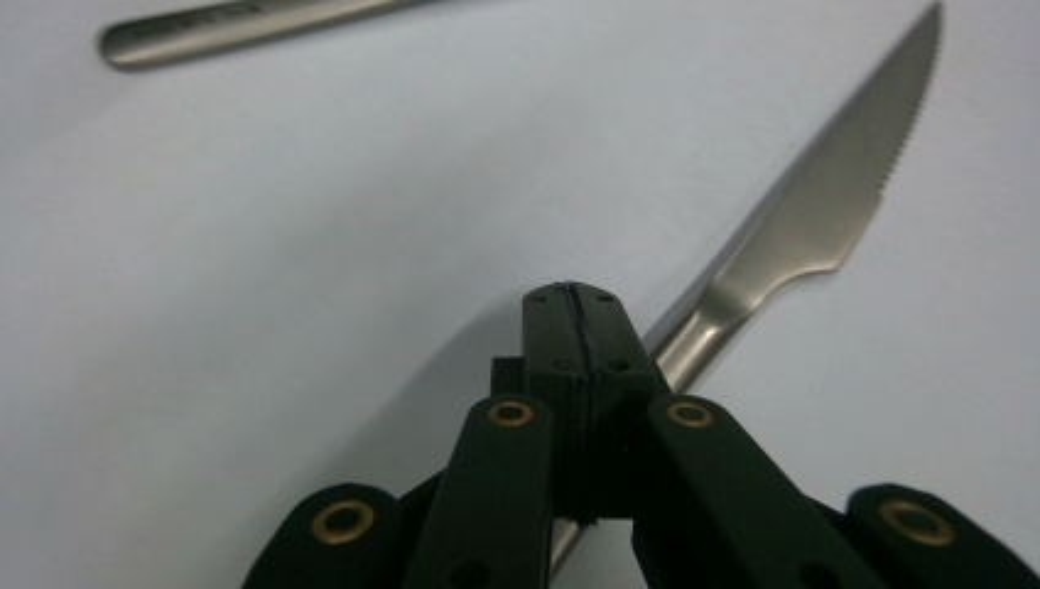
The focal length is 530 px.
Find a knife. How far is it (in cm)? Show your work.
Position in the image: (795, 239)
Edge pixels: (781, 177), (858, 241)
Apparent span = sqrt((858 - 781)^2 + (241 - 177)^2) = 100 px
Actual span ≈ 2.3 cm
Distance = focal length * actual span / apparent span = 530 * 2.3 / 100 = 12.2 cm
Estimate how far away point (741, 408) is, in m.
0.096
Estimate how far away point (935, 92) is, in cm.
13.8
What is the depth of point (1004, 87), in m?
0.139
